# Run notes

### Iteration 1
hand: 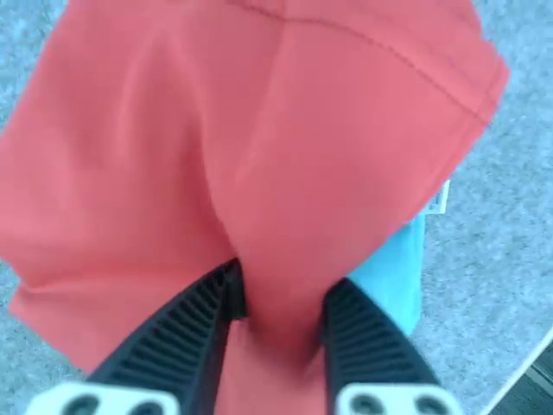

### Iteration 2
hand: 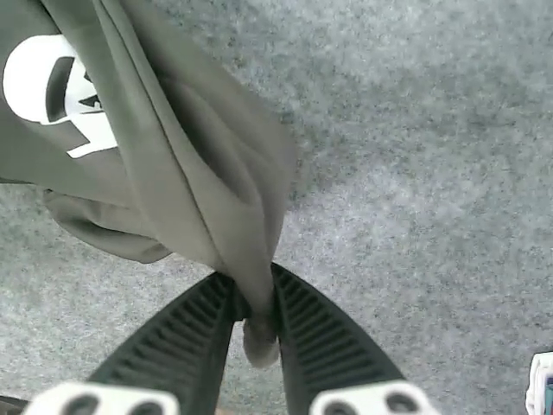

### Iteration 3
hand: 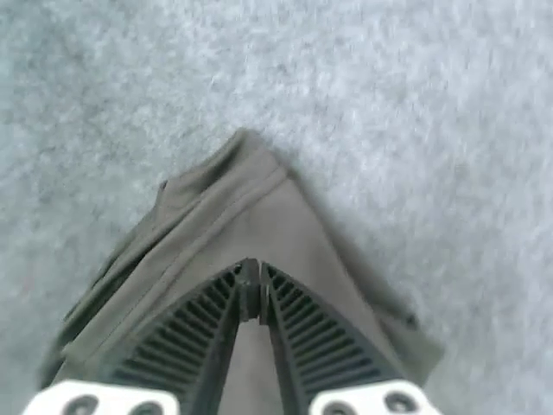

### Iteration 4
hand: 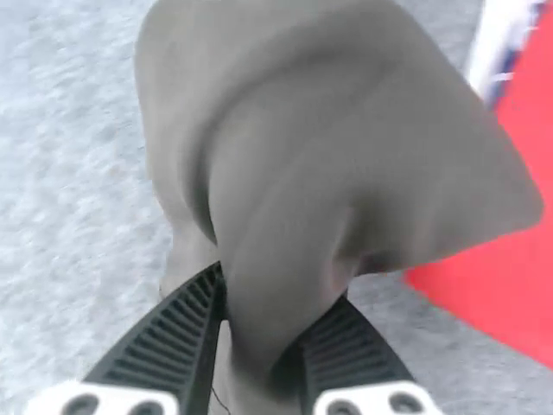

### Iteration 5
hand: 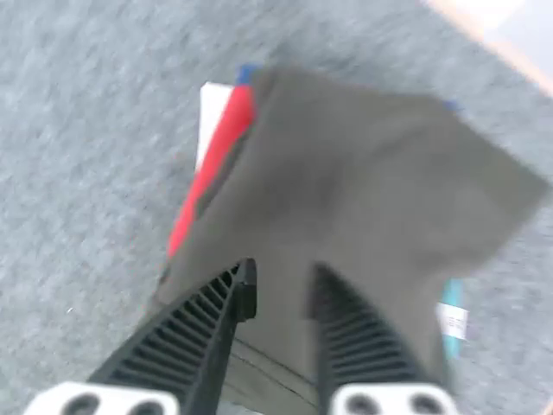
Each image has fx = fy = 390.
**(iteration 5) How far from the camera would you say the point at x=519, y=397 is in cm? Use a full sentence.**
As far as I can tell, the point at x=519, y=397 is 26.3 cm from the camera.

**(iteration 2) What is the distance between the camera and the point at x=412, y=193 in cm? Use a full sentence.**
In camera coordinates, the point at x=412, y=193 has a depth of 23.3 cm.

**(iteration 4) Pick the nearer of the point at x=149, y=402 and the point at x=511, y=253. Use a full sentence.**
Between the point at x=149, y=402 and the point at x=511, y=253, the one more in the foreground is the point at x=149, y=402.

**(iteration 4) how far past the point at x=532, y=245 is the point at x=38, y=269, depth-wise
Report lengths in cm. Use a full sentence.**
The point at x=38, y=269 is farther from the camera than the point at x=532, y=245 by 8.3 cm.

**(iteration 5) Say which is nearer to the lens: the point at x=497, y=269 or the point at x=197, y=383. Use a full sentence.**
In the depth comparison of the point at x=497, y=269 and the point at x=197, y=383, the closer one is the point at x=197, y=383.

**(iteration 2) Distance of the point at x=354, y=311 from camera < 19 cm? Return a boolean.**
False

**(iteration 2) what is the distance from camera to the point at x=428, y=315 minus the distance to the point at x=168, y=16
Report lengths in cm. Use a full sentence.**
The point at x=428, y=315 is more remote from the camera than the point at x=168, y=16 by 6.0 cm.

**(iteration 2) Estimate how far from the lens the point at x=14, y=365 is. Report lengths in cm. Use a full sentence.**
From the lens, the point at x=14, y=365 is about 26.6 cm away.

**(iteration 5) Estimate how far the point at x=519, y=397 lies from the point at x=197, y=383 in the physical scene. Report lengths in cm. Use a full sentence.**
From the point at x=197, y=383 to the point at x=519, y=397 it is 27.0 cm.

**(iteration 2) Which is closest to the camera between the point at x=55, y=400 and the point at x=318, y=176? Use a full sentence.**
Comparing how far the point at x=55, y=400 and the point at x=318, y=176 are from the camera, the nearer is the point at x=55, y=400.

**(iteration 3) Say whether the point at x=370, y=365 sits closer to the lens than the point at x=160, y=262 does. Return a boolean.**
True

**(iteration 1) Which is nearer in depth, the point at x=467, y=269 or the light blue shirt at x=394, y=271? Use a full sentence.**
For the point at x=467, y=269 versus the light blue shirt at x=394, y=271, closer to the camera is the light blue shirt at x=394, y=271.

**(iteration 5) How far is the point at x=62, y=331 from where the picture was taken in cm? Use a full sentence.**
The point at x=62, y=331 has a depth from the camera of 25.1 cm.

